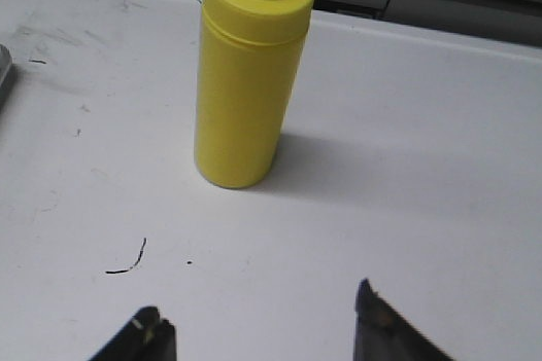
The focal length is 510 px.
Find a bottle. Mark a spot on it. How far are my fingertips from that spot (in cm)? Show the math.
Where the fingertips would meet: at (265, 339), depth: about 11.7 cm
Bottle: at (257, 6), depth: about 26.0 cm
Ahead = object depth - fingertip depth = 26.0 - 11.7 = 14.3 cm
Right of the fingertips: about -0.1 cm
Down from the fingertips: about -13.1 cm
Straight-line distance = sqrt(ahead^2 + right^2 + down^2) = sqrt(14.3^2 + (-0.1)^2 + (-13.1)^2) = 19.4 cm
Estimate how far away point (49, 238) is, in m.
0.351
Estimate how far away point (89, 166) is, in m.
0.387
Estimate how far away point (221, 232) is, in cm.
37.2
